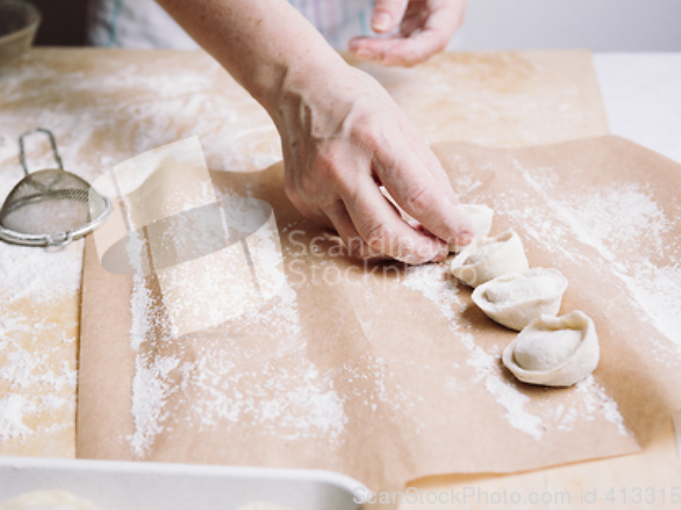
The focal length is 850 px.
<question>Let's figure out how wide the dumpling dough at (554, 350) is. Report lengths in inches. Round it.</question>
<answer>Around 2 inches across.</answer>
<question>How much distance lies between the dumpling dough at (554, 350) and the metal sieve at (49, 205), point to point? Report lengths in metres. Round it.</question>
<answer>My estimate is 0.33 metres.</answer>
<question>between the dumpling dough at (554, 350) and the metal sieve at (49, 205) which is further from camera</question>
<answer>The metal sieve, it's more distant.</answer>
